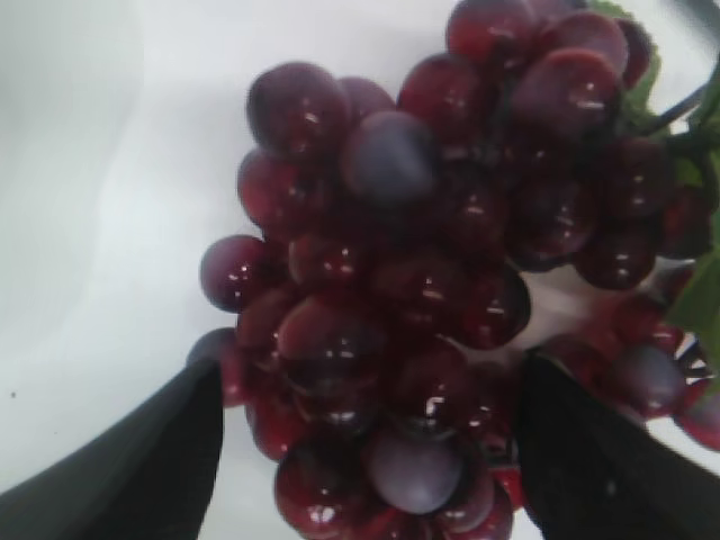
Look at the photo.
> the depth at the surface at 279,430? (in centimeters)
12.1 centimeters
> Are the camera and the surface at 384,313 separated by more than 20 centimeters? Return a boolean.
false
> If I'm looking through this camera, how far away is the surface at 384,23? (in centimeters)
15.4 centimeters
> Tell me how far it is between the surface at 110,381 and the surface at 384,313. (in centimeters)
10.4 centimeters
